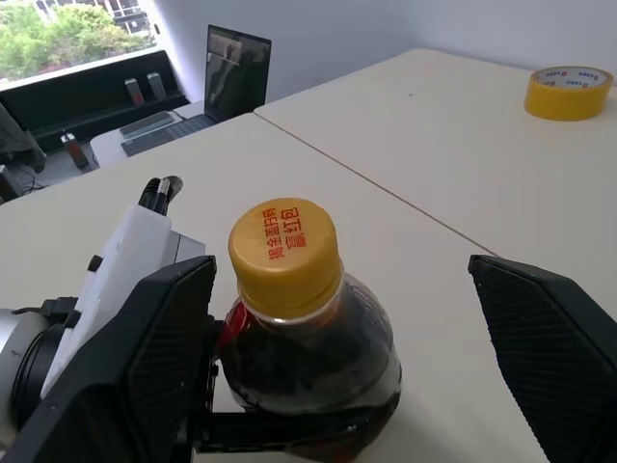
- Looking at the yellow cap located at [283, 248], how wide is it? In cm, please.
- About 2.6 cm.
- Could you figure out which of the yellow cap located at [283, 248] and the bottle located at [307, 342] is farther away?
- The bottle.
